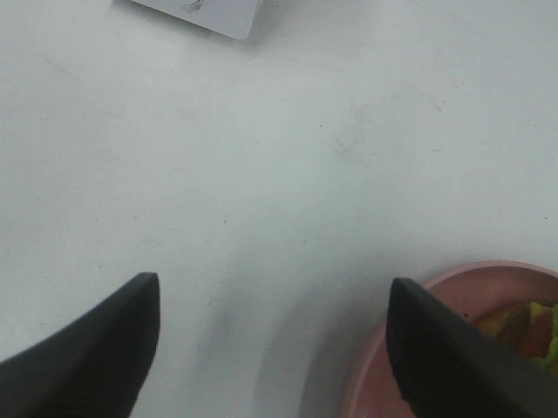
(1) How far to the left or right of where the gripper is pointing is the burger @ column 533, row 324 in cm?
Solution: 12.3 cm to the right.
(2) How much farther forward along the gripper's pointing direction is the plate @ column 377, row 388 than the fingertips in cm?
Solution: About 6.6 cm.
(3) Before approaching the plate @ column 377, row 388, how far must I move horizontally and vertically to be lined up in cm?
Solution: 5.0 cm to the right, then 9.6 cm down.
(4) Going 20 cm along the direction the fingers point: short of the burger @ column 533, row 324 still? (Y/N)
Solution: N.
